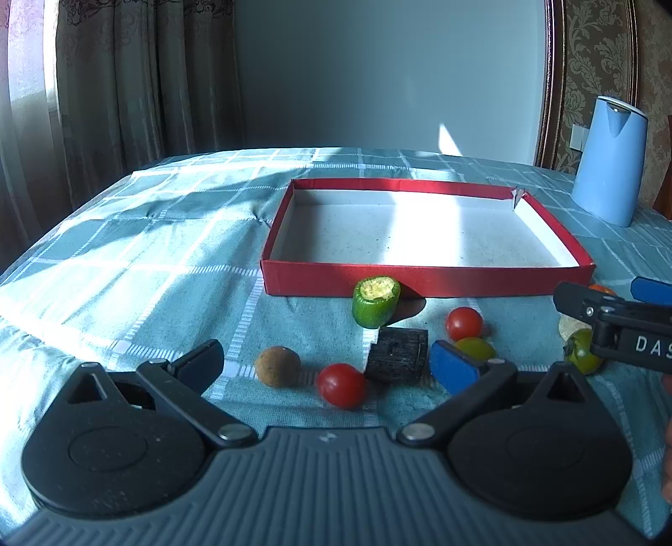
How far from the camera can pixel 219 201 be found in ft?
1.367

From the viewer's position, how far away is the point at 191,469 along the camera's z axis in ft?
0.149

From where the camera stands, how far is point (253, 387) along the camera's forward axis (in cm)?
17.8

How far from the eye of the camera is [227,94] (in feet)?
3.895

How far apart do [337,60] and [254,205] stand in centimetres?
97.5

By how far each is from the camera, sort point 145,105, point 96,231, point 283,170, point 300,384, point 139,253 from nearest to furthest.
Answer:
point 300,384 → point 139,253 → point 96,231 → point 283,170 → point 145,105

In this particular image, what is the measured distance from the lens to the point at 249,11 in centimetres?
99.2

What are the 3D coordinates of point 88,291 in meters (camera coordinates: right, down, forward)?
(-0.242, 0.026, 0.249)

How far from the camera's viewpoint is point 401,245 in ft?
1.026

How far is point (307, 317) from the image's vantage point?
23.4 cm

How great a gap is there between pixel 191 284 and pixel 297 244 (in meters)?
0.112

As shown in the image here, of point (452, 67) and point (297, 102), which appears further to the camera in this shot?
point (297, 102)

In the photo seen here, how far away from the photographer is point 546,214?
0.321 m

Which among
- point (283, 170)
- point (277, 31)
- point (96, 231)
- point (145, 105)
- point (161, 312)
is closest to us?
point (161, 312)

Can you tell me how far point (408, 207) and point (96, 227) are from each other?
0.442 meters

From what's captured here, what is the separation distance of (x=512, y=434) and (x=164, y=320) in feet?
0.796

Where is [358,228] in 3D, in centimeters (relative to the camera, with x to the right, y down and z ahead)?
(3.4, -4.2, 34.3)

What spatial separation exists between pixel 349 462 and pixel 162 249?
32.9 centimetres

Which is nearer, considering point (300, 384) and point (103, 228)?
point (300, 384)

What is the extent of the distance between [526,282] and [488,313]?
0.048m

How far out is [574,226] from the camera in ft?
1.220

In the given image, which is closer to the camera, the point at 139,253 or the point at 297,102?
the point at 139,253

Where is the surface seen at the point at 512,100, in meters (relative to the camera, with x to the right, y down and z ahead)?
(0.678, -0.608, 0.878)
